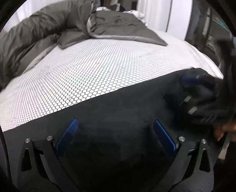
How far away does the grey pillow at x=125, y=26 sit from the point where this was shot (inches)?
Its depth is about 20 in.
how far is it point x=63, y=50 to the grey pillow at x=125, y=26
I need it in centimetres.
approx 44 cm
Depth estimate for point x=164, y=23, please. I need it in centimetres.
126 cm from the camera.
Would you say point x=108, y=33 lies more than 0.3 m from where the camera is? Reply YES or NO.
YES
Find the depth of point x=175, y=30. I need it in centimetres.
It's roughly 117 cm from the lens.
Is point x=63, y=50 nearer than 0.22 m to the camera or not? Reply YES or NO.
NO
